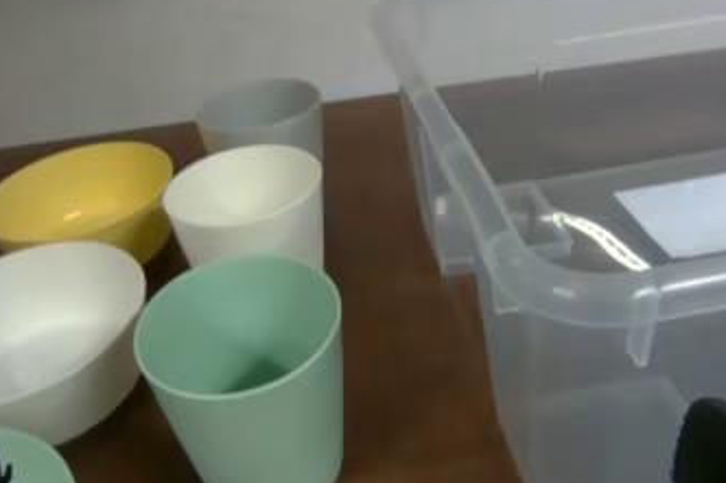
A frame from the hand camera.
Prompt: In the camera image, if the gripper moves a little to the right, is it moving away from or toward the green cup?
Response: away from

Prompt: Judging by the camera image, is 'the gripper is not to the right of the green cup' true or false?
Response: false

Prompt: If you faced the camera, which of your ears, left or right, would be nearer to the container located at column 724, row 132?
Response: left

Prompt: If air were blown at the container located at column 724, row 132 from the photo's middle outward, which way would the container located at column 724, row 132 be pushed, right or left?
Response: right

